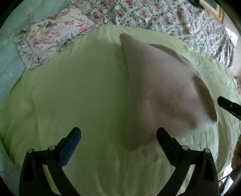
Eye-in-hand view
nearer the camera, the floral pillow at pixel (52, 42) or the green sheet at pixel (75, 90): the green sheet
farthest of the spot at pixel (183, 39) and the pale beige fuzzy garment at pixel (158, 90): the spot at pixel (183, 39)
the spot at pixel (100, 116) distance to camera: 18.9 cm
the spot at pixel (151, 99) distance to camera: 15.3 cm
